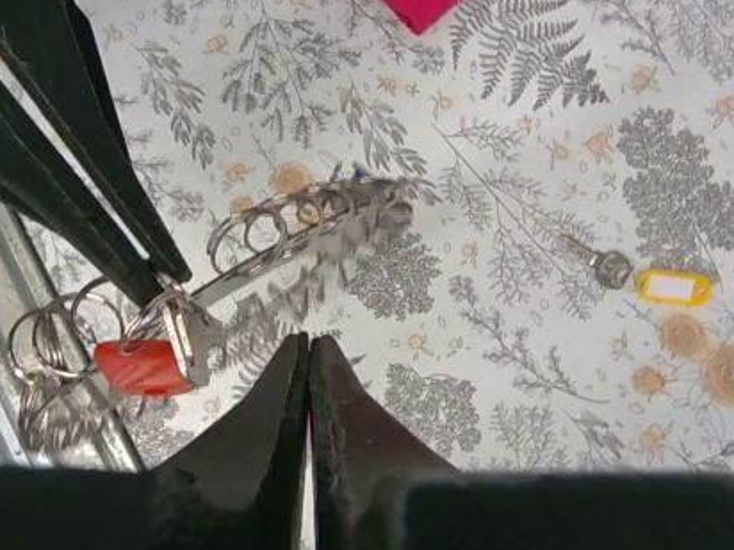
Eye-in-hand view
* **camera range to point (179, 194):** 48 centimetres.
* **point (599, 4) depth from viewpoint:** 51 centimetres.
* **est. distance point (198, 80) to point (378, 47):** 13 centimetres.
